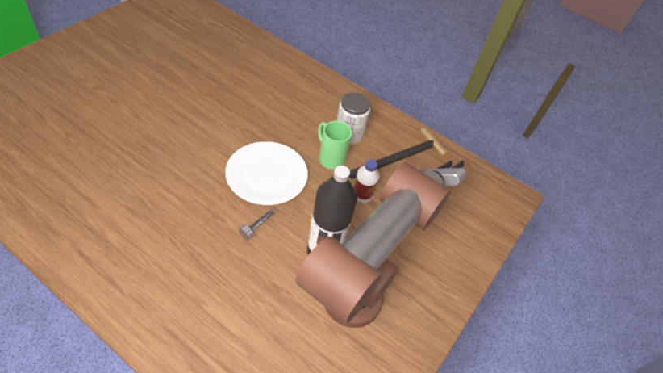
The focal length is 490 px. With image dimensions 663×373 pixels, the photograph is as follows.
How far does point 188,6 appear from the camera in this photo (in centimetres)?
177.7

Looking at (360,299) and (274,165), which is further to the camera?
(274,165)

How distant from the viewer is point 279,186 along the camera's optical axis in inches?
52.16

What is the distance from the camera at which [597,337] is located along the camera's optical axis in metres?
1.87

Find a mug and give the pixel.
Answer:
(334,148)

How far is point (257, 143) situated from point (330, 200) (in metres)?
0.46

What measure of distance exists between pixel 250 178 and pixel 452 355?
99.8 cm

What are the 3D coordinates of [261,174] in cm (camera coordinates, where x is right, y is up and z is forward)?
(-19.1, 3.2, 134.1)

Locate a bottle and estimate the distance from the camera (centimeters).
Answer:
(332, 208), 101.2 centimeters

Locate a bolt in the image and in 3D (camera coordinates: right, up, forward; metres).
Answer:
(248, 230), at (-0.201, -0.107, 1.189)

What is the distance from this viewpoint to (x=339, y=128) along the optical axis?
136.7cm

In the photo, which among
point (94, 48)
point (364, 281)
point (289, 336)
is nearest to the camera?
point (364, 281)

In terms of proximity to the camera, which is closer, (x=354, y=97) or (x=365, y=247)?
(x=365, y=247)

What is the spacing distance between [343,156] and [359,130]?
105 millimetres

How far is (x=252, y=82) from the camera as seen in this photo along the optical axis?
5.151 ft

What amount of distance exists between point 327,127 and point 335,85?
31.5 centimetres

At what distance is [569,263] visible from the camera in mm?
2059

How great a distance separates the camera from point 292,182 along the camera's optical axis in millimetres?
1334

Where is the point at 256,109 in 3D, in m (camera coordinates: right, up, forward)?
(-0.227, 0.234, 1.499)

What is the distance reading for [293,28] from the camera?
2823mm
